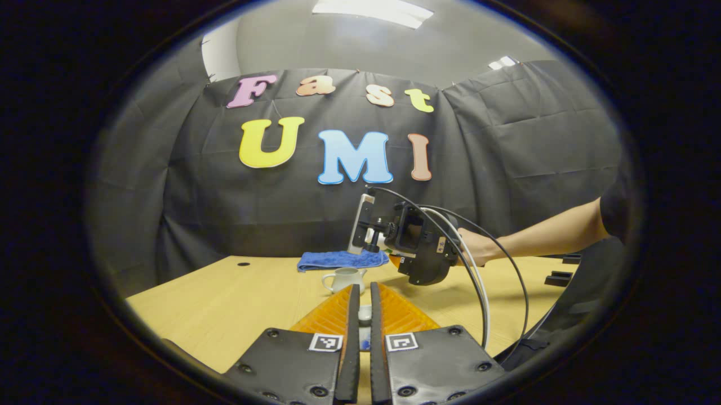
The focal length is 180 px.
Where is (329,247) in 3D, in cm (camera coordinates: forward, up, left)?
(89.4, -22.2, 16.1)

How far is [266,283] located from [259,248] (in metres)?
0.39

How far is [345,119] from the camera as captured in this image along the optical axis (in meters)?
0.97

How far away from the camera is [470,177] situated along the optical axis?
1.06 metres

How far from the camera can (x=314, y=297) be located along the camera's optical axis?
1.412 ft

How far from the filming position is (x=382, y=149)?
1.00 m

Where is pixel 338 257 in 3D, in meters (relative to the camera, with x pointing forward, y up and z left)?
(0.739, -0.237, 0.095)

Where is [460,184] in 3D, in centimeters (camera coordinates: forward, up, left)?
(106.2, 19.1, -67.0)

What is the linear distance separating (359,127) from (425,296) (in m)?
1.03

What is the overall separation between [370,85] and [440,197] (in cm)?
107.7

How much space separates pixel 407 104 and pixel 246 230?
1435 millimetres

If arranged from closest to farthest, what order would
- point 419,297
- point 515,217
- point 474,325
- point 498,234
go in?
point 474,325, point 419,297, point 515,217, point 498,234

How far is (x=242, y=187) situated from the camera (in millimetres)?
790

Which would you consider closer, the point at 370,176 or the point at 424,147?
the point at 370,176

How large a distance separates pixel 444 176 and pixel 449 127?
48.6cm

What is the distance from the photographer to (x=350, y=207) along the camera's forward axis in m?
0.92

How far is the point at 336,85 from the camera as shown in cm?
99.9

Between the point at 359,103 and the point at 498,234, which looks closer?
the point at 498,234

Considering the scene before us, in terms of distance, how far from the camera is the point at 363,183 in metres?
0.95

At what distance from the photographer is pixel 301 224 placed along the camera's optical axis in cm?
86.6

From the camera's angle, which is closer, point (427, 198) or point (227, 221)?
point (227, 221)

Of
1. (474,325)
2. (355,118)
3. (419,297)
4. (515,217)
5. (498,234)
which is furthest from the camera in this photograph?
(355,118)

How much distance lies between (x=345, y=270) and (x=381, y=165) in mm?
721
